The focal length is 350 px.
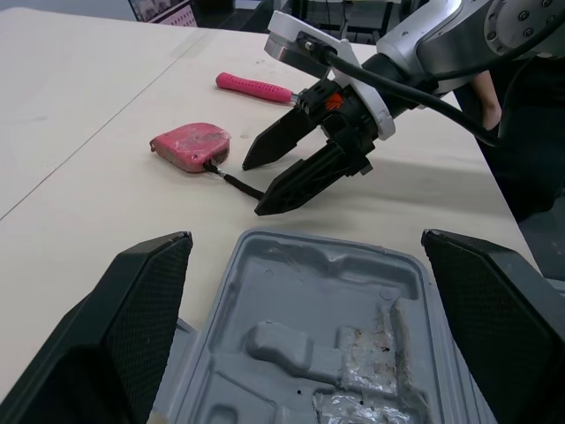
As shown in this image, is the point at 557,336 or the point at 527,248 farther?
the point at 527,248

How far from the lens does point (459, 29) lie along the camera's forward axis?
8.62 inches

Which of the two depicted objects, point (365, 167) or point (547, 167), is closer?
point (365, 167)

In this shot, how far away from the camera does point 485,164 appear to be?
0.35 meters

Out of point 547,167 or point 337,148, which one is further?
point 547,167

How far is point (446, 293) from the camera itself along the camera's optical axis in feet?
0.29

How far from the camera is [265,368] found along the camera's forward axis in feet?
0.58

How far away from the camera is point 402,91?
7.64 inches

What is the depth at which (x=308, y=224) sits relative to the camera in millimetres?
278

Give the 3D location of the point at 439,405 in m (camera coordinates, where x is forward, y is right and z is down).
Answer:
(0.165, 0.077, 0.094)

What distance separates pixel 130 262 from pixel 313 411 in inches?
5.39

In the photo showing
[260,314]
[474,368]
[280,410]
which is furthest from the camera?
[260,314]

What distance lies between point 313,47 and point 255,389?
19.4cm

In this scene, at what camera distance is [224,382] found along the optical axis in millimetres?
174

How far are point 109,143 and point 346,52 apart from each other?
26.7 centimetres

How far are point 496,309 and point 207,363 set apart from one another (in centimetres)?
14.6

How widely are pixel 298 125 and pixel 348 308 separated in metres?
0.15

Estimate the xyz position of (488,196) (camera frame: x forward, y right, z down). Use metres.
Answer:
(0.314, 0.190, -0.014)

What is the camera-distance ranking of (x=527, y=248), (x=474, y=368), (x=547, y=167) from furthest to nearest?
(x=547, y=167) → (x=527, y=248) → (x=474, y=368)

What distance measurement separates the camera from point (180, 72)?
500 mm

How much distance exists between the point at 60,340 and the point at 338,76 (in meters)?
0.23

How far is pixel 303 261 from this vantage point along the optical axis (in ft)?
0.76

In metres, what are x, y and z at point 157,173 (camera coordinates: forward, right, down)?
(0.328, -0.118, -0.037)
